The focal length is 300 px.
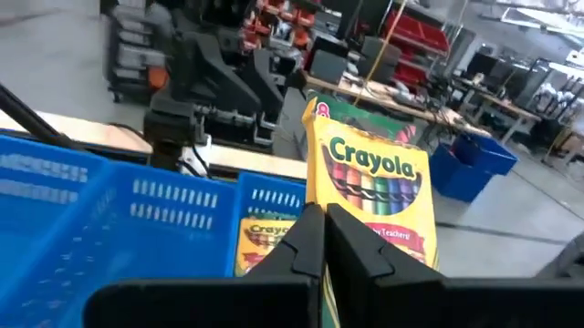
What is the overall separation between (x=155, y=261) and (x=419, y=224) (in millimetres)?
222

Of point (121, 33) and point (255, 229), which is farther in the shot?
point (255, 229)

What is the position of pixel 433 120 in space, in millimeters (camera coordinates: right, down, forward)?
(1127, -358, 2349)

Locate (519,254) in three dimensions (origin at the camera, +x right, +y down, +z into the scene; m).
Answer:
(1.940, 0.768, 2.492)

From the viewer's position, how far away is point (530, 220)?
314.1 centimetres

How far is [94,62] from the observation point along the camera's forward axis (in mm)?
2583

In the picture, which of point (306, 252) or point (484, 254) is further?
point (484, 254)

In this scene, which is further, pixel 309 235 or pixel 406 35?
pixel 406 35

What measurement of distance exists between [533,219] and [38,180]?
13.538 feet

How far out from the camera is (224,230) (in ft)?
0.936

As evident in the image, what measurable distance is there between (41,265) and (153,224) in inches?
4.39

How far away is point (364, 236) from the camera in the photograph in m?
0.076

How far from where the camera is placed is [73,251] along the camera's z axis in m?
0.199

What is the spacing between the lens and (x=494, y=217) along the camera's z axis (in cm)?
291.4

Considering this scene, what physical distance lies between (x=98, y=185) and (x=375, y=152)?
21.4 centimetres

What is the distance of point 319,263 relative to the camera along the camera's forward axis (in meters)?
0.064

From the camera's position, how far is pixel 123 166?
0.254 meters
